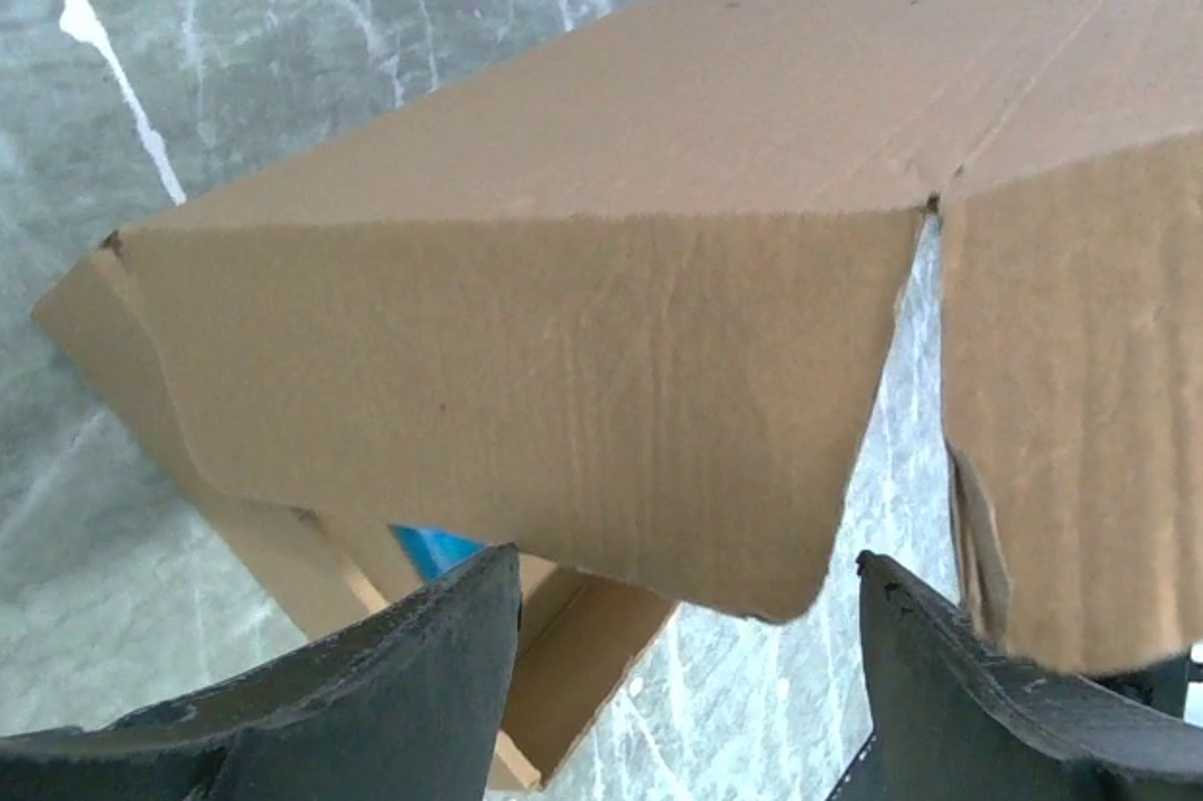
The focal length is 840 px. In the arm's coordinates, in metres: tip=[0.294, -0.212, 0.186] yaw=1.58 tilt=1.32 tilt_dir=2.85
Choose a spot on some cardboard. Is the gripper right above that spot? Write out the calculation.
Cardboard: pixel (522, 323)
Where the gripper would land: (288, 625)
Offset right in the image: about -0.037 m, ignoring height (the point only appears right of the landing spot because of the viewpoint)
Offset up in the image: about 0.034 m
Image right, in the arm's axes = (cos(yaw), sin(yaw)) = (cos(1.58), sin(1.58)) = (-0.009, 1.000)
Image up, in the arm's axes = (-sin(yaw), cos(yaw)) = (-1.000, -0.009)
Move = offset right * image right + offset up * image up = -0.037 * (-0.009, 1.000) + 0.034 * (-1.000, -0.009) = (-0.034, -0.037) m
Goal = tip + move = (0.294, -0.212) + (-0.034, -0.037) = (0.260, -0.249) m
Distance to move = sqrt((-0.034)^2 + (-0.037)^2) = 0.050 m
Lined up (within 0.02 m)? 0.050 >= 0.02, so no
